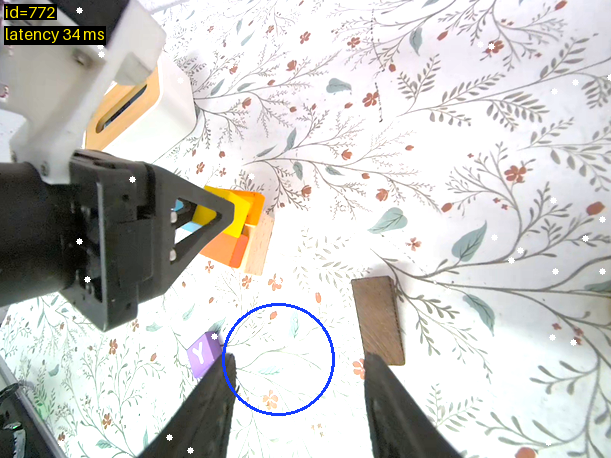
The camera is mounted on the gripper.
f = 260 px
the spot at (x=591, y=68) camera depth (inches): 8
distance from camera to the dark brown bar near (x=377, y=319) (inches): 8
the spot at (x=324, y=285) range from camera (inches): 9
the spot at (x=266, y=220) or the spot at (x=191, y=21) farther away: spot at (x=191, y=21)
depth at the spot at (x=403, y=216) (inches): 9
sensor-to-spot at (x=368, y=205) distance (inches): 9
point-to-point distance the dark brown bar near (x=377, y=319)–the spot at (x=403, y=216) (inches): 3
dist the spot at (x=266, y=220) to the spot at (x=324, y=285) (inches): 3
